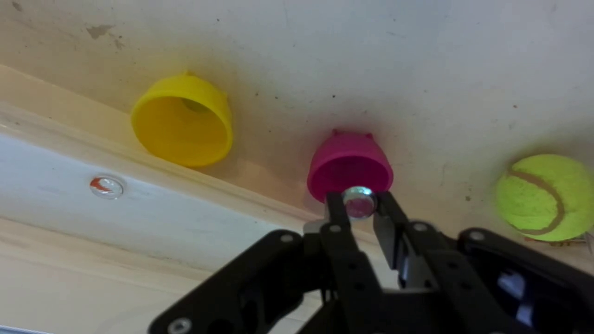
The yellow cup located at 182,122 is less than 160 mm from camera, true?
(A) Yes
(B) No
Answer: (B) No
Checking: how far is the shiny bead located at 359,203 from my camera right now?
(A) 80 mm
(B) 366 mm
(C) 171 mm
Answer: (C) 171 mm
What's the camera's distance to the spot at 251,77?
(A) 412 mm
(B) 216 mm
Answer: (B) 216 mm
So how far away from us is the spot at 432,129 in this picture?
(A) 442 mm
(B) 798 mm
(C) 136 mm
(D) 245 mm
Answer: (D) 245 mm
